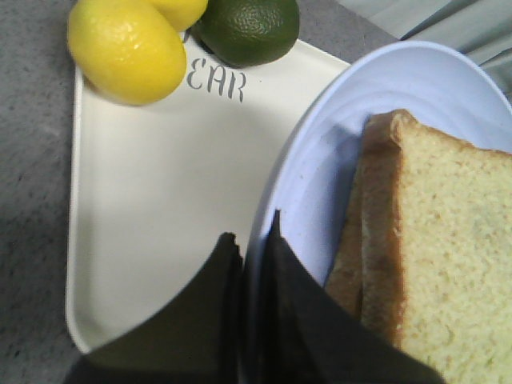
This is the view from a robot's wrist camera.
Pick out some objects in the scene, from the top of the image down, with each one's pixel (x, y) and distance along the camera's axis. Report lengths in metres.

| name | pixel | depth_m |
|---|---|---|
| yellow lemon | [126, 49] | 0.202 |
| bread slice | [437, 206] | 0.159 |
| bread slice | [344, 284] | 0.163 |

